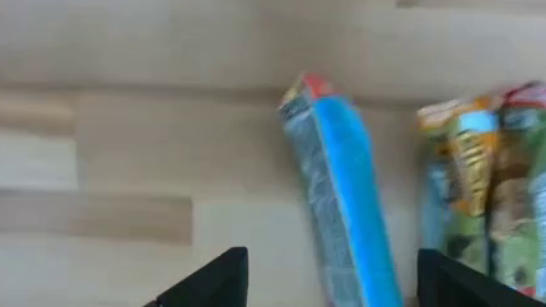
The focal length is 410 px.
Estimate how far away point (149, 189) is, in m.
0.187
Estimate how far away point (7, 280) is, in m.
0.195
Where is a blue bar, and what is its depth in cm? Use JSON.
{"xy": [344, 236], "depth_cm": 16.4}
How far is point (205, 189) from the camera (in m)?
0.187
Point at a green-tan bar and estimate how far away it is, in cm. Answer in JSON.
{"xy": [509, 203], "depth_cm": 17.3}
